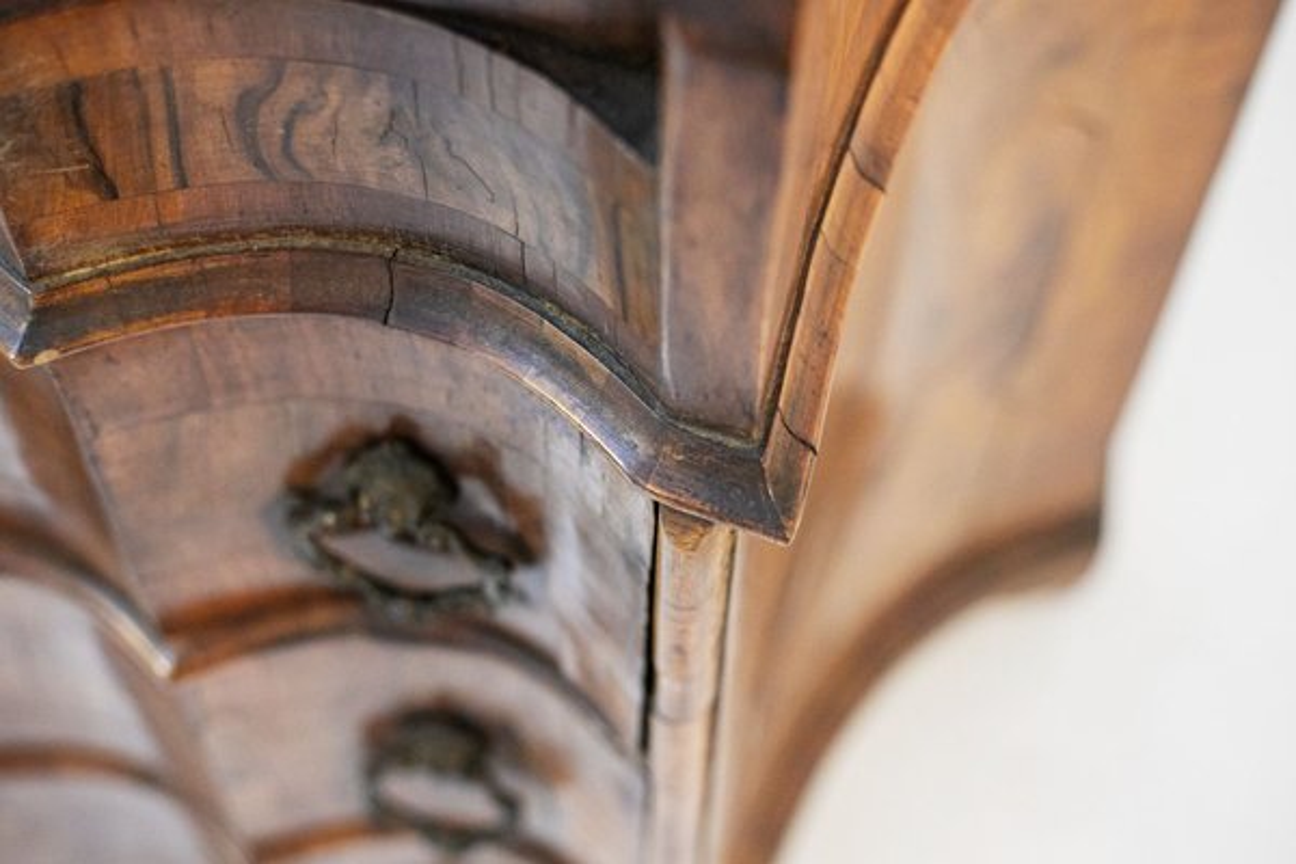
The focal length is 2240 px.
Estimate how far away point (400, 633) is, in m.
0.815
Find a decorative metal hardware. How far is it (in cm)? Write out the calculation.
Location: (400, 519)
Endpoints: (297, 489), (515, 597)
Size in pixels = sqrt((515 - 297)^2 + (597 - 489)^2) = 243 px
Actual size: about 8.0 cm
Depth = focal length * actual size / size in pixels = 2240 * 8.0 / 243 = 73.7 cm
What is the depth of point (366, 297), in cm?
65.9
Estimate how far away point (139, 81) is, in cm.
61.2
